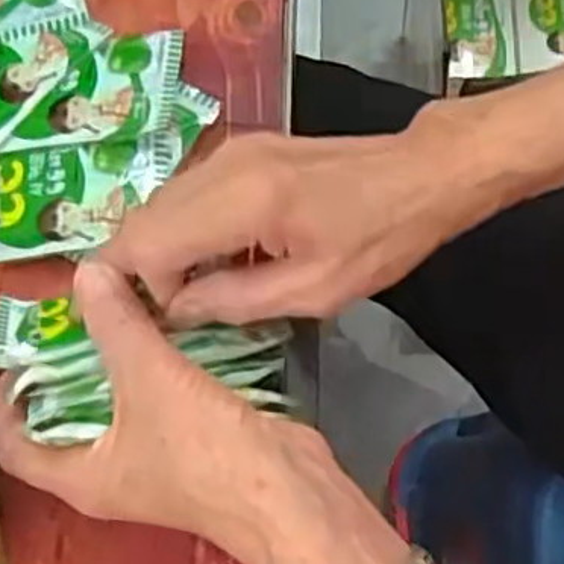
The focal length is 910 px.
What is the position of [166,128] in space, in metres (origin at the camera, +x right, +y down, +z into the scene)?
(-0.056, -0.075, 0.444)

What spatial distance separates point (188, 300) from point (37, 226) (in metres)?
0.12

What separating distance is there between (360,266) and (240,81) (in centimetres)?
16.9

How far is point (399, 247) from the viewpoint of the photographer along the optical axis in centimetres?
33.5

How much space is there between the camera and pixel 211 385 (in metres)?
0.33

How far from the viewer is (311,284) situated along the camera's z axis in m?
0.33

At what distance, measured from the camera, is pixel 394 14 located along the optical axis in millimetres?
1172

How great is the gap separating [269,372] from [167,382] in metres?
0.05

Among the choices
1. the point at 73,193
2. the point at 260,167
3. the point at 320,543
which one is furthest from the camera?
the point at 73,193

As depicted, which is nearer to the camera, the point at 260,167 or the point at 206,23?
the point at 260,167

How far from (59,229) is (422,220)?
0.18 metres

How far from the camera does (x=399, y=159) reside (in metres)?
0.34

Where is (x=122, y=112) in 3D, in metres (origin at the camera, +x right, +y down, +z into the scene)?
(-0.077, -0.081, 0.441)

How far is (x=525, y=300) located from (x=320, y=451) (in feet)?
0.54

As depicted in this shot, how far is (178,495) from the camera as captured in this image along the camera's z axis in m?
0.31

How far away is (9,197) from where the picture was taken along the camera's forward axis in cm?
44.2

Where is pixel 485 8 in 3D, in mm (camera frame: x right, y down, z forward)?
(220, -296, 970)

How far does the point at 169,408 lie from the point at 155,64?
0.663 feet

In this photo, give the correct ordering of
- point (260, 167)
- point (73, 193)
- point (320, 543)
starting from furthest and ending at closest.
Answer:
point (73, 193), point (260, 167), point (320, 543)

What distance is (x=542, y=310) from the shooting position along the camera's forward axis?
1.442 feet

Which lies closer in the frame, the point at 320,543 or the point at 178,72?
the point at 320,543

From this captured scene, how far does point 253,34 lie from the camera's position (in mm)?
469
